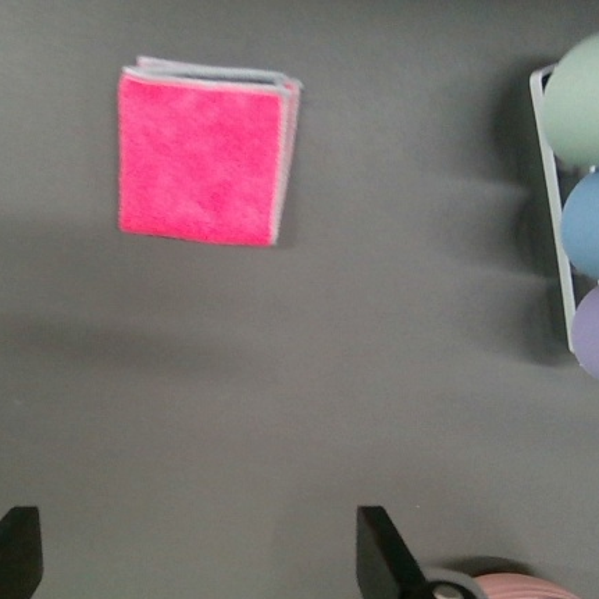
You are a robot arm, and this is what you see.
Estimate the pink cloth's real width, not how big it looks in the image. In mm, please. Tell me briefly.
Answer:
Width-wise, the pink cloth comes in at 125mm.
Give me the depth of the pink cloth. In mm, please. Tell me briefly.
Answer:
The camera is separated from the pink cloth by 389mm.
